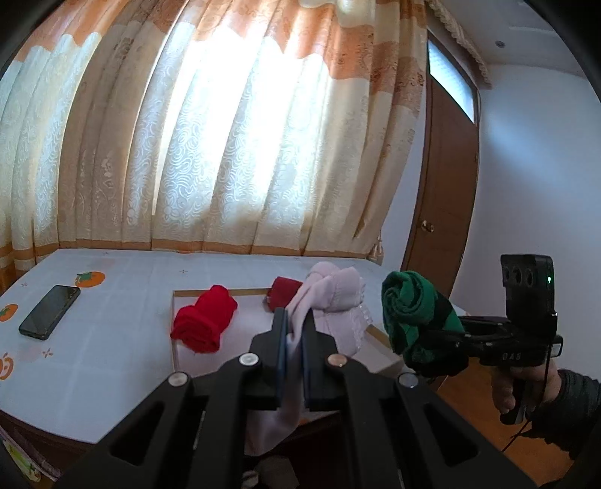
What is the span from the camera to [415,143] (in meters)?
0.92

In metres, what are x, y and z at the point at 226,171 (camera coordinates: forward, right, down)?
(0.569, -0.181, -0.226)

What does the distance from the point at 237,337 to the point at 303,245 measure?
1.679ft

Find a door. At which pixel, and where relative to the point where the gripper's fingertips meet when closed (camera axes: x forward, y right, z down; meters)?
(443, 225), offset (1.091, 0.939, -0.227)

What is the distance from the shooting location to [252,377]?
8.0cm

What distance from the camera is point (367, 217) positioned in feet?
2.74

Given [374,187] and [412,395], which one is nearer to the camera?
[412,395]

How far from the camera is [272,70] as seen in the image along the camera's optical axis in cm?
49.6

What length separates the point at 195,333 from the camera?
0.788 ft

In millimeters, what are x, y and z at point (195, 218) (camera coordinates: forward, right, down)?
(597, -275, -105)

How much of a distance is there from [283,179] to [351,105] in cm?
36.1

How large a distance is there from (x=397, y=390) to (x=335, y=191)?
726 millimetres

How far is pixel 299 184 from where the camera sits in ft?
2.25

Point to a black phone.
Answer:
(49, 312)

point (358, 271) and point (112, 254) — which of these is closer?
point (112, 254)

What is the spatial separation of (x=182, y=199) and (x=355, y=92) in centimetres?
65.4

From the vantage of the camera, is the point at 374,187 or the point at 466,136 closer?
the point at 374,187

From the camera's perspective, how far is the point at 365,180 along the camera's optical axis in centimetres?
76.9

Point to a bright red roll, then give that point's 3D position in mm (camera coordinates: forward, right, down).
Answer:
(204, 320), at (251, -105, 76)

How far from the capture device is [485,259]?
4.441ft
